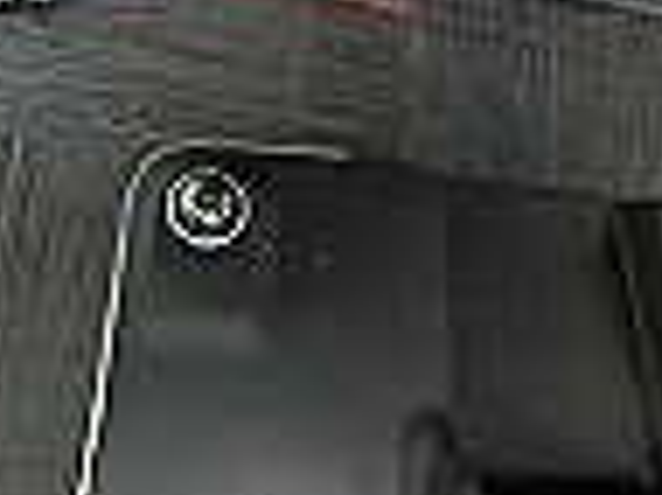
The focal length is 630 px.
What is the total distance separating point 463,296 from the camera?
0.490 m

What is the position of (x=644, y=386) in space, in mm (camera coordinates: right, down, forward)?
(252, 112, 486)

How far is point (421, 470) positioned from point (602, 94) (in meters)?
0.662

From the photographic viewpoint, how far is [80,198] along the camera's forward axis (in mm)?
690

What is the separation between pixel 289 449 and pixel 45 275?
39.8 centimetres

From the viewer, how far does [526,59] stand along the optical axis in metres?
0.838

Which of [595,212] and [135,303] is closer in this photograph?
[135,303]

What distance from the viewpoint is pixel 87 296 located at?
0.667m

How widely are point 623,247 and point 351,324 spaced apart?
0.269 m

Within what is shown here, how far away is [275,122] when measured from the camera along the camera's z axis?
2.463 feet

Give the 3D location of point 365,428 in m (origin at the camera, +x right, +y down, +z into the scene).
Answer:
(0.023, 0.119, 0.404)

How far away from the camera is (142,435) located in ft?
1.241

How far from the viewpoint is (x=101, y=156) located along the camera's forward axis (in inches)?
27.75

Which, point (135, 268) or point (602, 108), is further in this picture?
point (602, 108)

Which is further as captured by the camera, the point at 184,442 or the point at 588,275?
the point at 588,275

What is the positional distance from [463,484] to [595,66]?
693mm

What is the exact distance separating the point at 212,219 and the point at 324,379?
0.423 ft

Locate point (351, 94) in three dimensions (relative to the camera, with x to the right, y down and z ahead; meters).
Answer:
(0.027, -0.187, 0.777)

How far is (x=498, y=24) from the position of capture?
33.06 inches

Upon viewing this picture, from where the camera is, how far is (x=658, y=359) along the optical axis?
0.484m

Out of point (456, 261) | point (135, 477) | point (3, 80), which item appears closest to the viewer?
point (135, 477)

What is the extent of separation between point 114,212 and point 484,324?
0.424 metres

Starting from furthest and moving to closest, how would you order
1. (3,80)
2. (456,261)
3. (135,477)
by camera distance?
(3,80), (456,261), (135,477)
